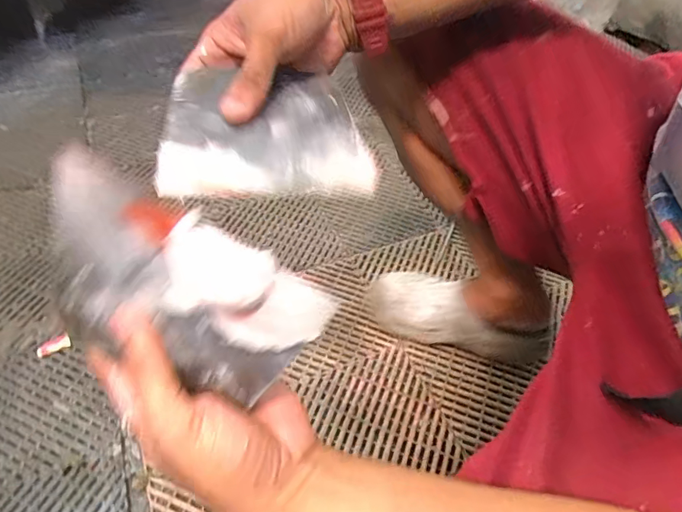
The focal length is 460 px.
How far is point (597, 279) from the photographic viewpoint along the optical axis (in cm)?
37.4

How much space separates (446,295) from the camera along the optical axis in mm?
704

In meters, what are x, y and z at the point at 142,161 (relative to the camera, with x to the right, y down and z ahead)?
(-0.429, -0.204, 1.002)

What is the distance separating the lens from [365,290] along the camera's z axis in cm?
82.3

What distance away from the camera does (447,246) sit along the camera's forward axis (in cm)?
89.1

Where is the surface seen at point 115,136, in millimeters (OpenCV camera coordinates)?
(-504, -268, 1037)

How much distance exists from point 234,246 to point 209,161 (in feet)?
0.355

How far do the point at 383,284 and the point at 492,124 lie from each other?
36.5 cm

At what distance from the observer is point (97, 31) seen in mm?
1330

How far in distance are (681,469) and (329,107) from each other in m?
0.332

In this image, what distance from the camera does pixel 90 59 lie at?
4.443 ft

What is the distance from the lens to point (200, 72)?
32.4 centimetres

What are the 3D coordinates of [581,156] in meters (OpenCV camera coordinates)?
(0.211, -0.087, 0.405)

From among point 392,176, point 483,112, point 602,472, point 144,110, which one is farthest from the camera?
point 144,110

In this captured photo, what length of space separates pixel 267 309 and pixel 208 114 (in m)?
0.160

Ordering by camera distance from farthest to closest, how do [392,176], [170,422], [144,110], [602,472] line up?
[144,110]
[392,176]
[602,472]
[170,422]

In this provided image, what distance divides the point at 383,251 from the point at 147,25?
47.14 inches

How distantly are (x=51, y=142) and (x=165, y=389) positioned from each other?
1.059 meters

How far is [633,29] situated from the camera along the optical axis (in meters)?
1.530

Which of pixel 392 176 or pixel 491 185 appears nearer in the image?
pixel 491 185

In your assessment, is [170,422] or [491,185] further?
[491,185]

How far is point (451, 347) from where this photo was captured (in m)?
0.743

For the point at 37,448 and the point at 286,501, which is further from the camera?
the point at 37,448
